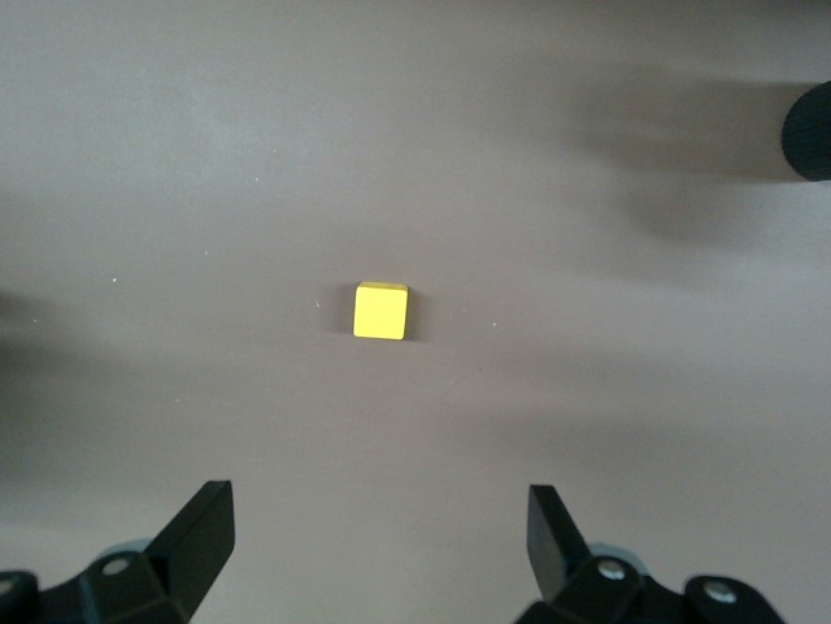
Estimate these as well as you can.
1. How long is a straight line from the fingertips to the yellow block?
about 33.7 cm
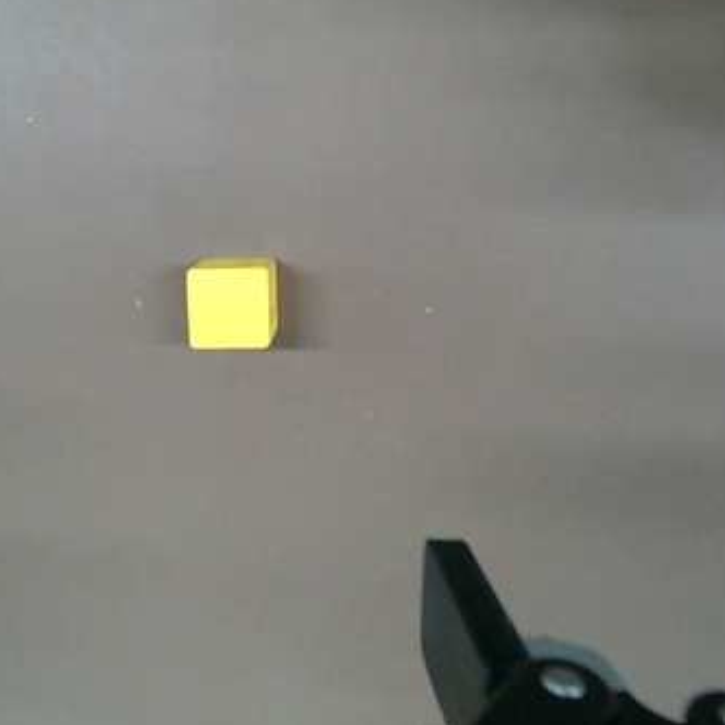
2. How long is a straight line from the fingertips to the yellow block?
about 34.9 cm
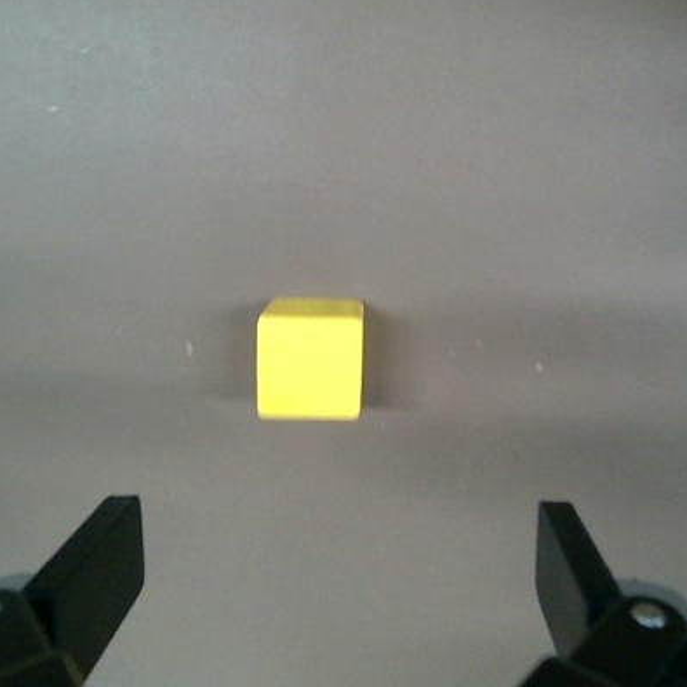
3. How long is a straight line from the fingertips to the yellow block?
about 15.7 cm
